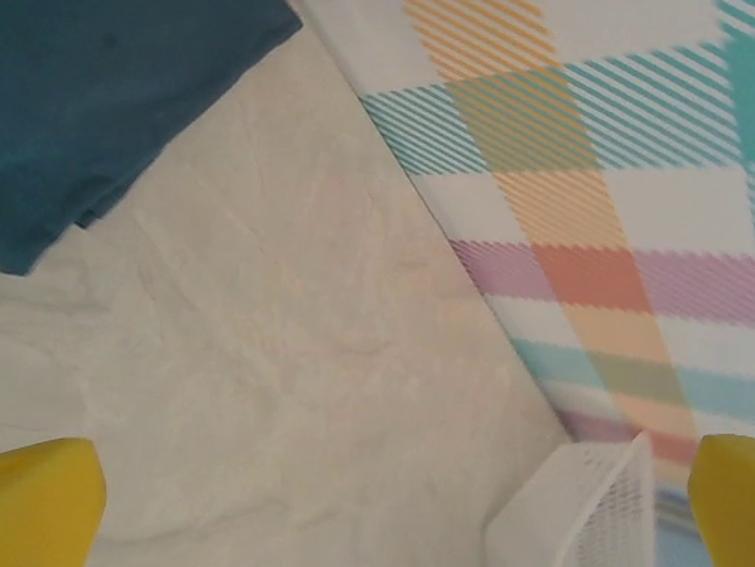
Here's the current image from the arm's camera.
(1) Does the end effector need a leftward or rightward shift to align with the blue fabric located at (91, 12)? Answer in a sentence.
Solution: The blue fabric located at (91, 12) is positioned to the gripper's left.
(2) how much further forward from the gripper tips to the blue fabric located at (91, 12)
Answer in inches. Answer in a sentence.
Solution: Depth-wise, along the approach, the blue fabric located at (91, 12) lies in front of the fingers by 9.4 in.
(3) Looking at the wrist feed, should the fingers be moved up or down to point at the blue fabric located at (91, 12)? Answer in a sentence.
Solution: For pointing at the blue fabric located at (91, 12), the required shift in the wrist image is up.
